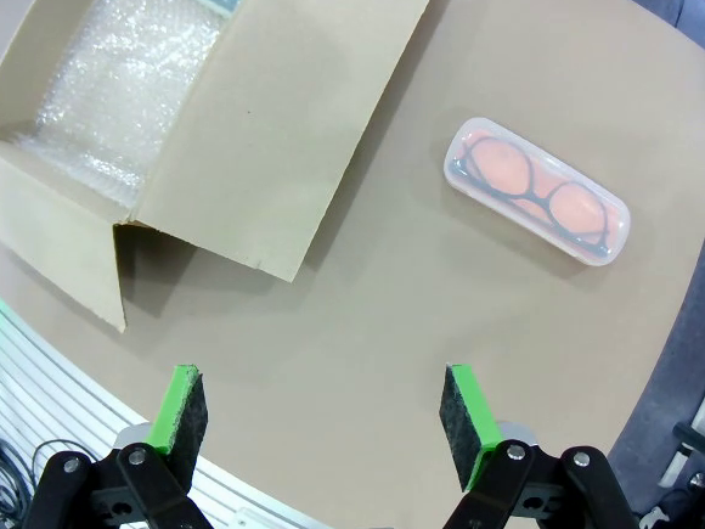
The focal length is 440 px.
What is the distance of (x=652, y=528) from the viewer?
103.4cm

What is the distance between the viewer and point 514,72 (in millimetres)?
344

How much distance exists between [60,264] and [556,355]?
1.446 ft

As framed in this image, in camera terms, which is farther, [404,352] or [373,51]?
[404,352]

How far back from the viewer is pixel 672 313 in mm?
323

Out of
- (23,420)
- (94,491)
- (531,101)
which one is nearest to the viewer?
(94,491)

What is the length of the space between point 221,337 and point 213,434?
0.314 ft

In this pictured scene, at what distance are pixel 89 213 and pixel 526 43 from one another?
15.42 inches

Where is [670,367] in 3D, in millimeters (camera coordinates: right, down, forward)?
(1014, 330, 1113)

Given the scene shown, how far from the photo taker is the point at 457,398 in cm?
12.6

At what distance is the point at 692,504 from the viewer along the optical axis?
40.62 inches

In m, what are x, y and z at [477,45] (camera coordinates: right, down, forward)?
(0.111, -0.196, 0.348)

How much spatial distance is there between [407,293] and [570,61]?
0.261 metres

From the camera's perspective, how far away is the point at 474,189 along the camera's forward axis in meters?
0.341

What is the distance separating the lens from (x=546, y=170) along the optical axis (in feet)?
1.085

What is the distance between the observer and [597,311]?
0.334 m

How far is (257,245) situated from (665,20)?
1.694 m

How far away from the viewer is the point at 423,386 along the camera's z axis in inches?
13.87

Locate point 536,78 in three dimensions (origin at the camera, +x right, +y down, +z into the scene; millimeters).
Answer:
(163, -165, 341)

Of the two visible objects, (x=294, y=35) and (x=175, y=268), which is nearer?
(x=294, y=35)

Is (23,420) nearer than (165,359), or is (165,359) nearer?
(165,359)

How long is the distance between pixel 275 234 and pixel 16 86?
0.341 metres

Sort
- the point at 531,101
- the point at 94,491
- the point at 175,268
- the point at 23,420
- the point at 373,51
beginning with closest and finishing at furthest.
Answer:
the point at 94,491 < the point at 373,51 < the point at 531,101 < the point at 175,268 < the point at 23,420
